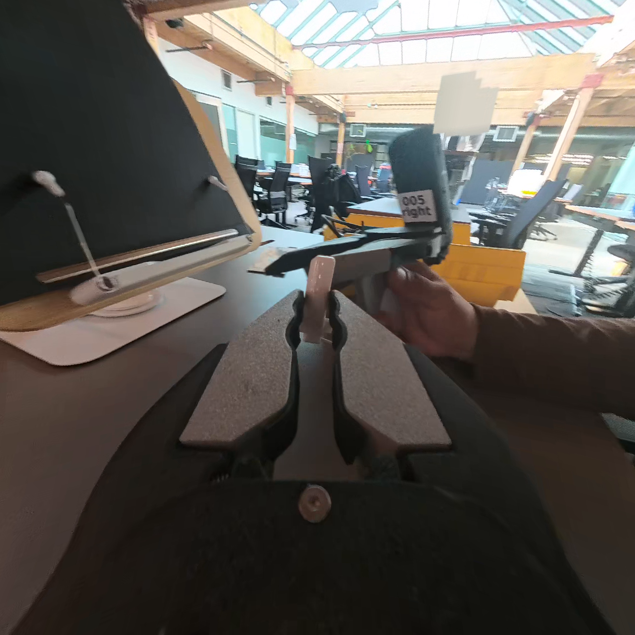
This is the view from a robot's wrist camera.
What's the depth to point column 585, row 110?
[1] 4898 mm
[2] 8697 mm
[1] 4898 mm
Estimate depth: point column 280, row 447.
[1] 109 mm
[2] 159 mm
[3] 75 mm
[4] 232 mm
[3] 75 mm
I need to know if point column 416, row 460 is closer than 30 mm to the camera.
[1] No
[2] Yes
[1] No
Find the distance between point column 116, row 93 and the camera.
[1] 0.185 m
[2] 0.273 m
[2] 0.273 m
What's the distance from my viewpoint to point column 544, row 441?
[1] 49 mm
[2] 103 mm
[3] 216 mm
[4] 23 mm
[3] 216 mm
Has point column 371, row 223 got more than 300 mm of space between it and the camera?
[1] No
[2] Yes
[2] Yes
